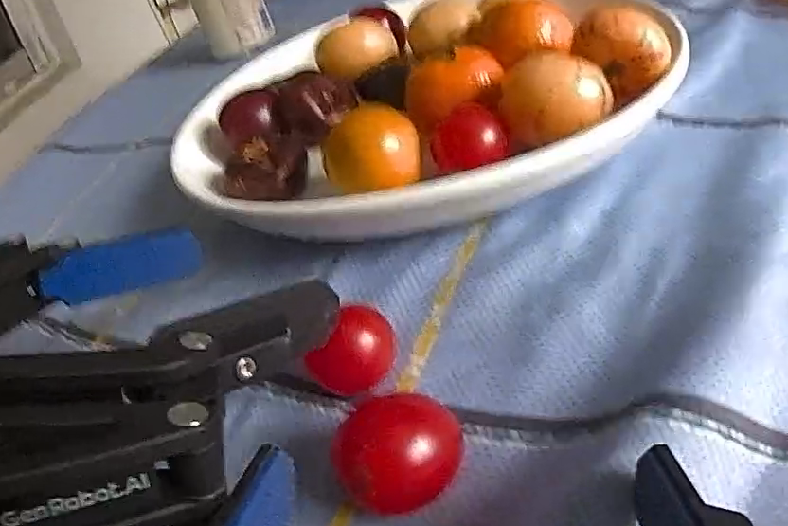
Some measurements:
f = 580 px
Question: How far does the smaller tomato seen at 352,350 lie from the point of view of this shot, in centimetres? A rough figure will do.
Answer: The depth is 16 cm.

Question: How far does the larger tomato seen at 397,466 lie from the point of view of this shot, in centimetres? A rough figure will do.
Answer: The depth is 13 cm.

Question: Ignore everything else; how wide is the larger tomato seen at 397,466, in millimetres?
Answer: About 32 mm, judging by the image.

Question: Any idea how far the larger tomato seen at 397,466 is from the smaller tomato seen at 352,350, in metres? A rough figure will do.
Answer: It comes to 0.04 m.

